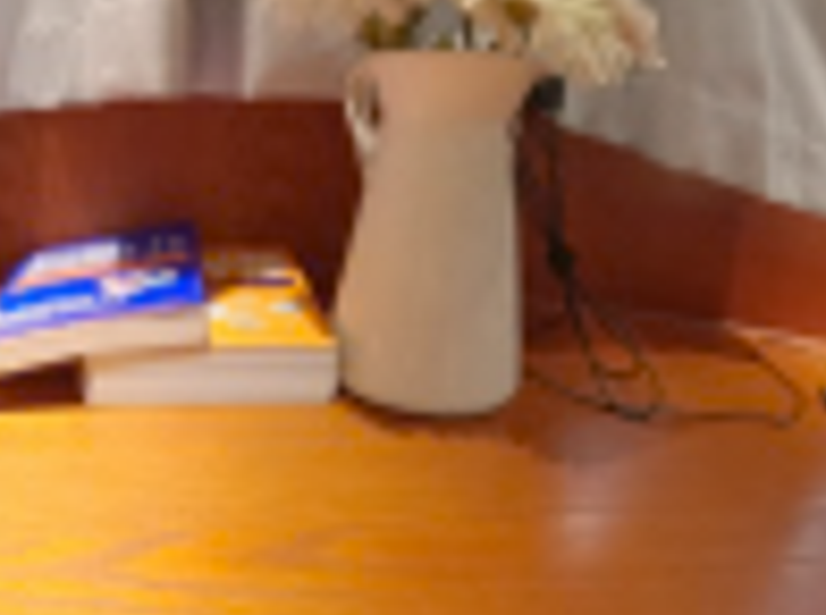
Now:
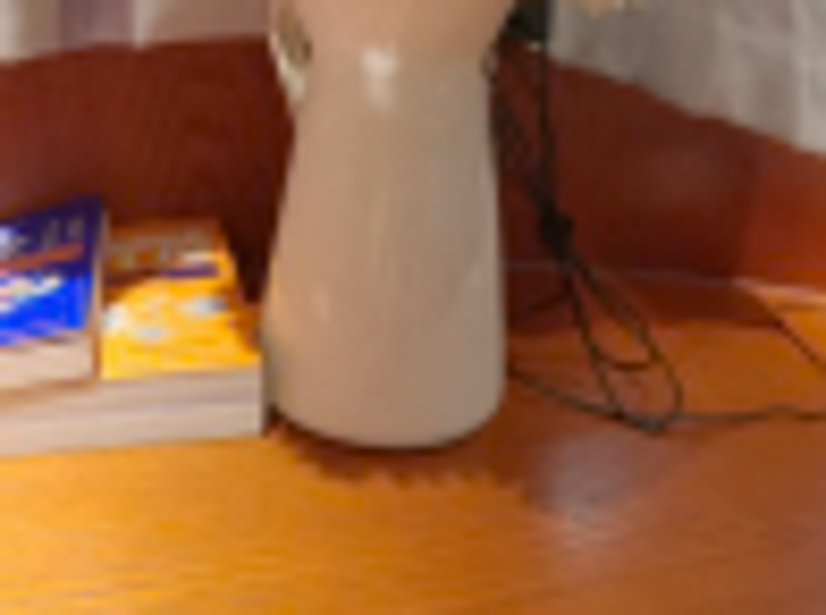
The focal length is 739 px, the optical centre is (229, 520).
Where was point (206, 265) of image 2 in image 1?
[283, 278]
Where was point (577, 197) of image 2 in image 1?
[583, 245]
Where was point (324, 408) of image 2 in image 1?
[381, 383]
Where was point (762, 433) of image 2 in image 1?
[731, 429]
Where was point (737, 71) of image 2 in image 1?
[712, 135]
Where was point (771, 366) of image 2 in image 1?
[745, 383]
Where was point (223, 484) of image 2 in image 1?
[303, 432]
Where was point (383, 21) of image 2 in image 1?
[438, 89]
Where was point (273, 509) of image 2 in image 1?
[343, 449]
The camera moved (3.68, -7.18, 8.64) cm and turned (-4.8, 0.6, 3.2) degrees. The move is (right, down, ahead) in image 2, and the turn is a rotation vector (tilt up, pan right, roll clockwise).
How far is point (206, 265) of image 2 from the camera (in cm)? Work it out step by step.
In image 1: (283, 278)
Lens distortion: too large to triangulate
Estimated depth: about 41.8 cm
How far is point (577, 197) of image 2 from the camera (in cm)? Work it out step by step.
In image 1: (583, 245)
Lens distortion: too large to triangulate
Estimated depth: about 49.0 cm
